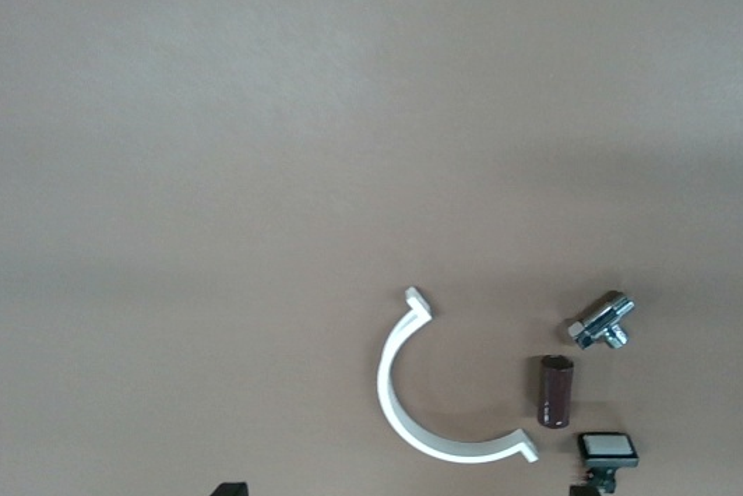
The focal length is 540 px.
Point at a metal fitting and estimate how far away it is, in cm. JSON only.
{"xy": [598, 326], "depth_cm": 46.3}
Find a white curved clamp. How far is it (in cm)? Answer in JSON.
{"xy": [458, 451], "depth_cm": 51.3}
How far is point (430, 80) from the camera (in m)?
0.415
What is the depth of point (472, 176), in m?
0.440
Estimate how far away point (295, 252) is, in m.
0.463
